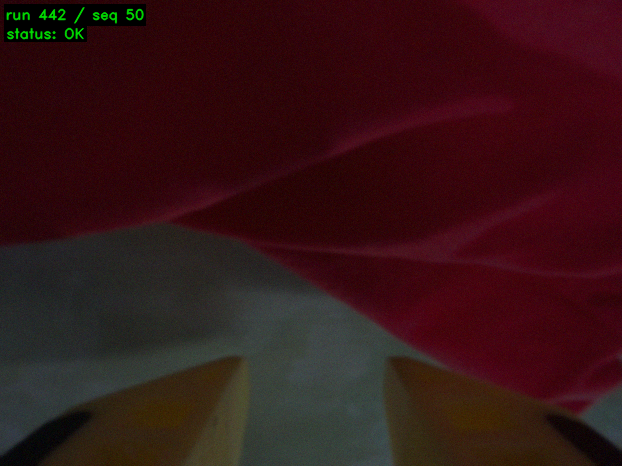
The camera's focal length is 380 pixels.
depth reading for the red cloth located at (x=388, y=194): 9.3 cm
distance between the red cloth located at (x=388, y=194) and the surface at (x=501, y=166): 3.2 cm
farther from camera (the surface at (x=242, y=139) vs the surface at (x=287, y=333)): the surface at (x=287, y=333)
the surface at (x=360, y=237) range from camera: 9.2 cm
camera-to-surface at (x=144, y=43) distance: 6.8 cm
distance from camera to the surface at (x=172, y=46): 7.0 cm
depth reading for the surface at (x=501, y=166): 9.9 cm
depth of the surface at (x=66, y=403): 10.0 cm
